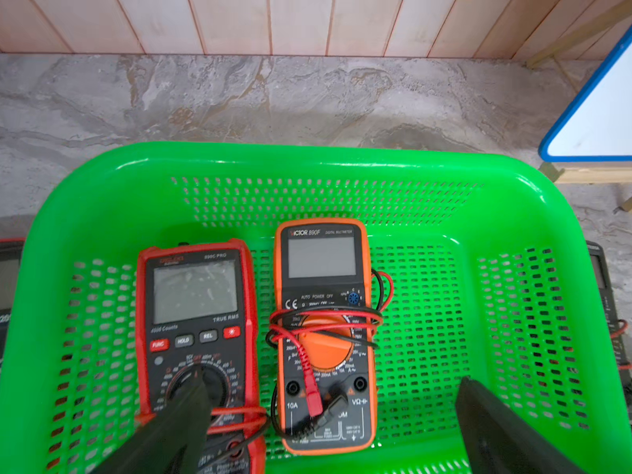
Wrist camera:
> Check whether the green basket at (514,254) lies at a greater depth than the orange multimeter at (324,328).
yes
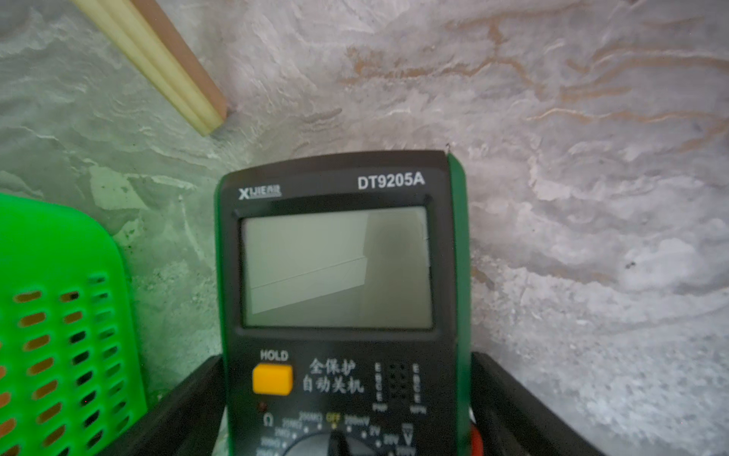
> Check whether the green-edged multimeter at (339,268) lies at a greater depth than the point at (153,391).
no
